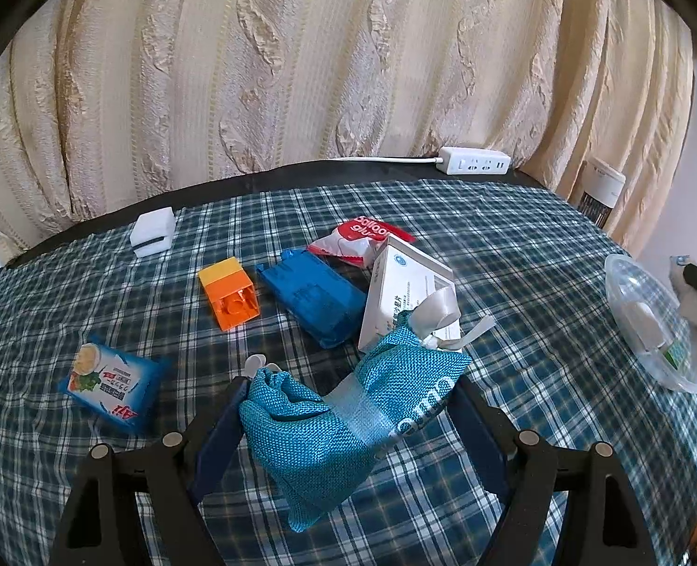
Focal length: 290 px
Prompt: Between the point at (243, 160) and the point at (347, 362), which is further from where the shot was taken?
Response: The point at (243, 160).

Prompt: Calculate the distance from the point at (519, 103) to the point at (117, 356).
Response: About 67.2cm.

Prompt: Estimate depth: the point at (169, 326).
Response: About 19.1cm.

Prompt: The point at (268, 347) is how far from the camera?
Response: About 18.5cm.

Prompt: how far is it the point at (268, 347) to the point at (235, 401)
Response: About 9.2cm.

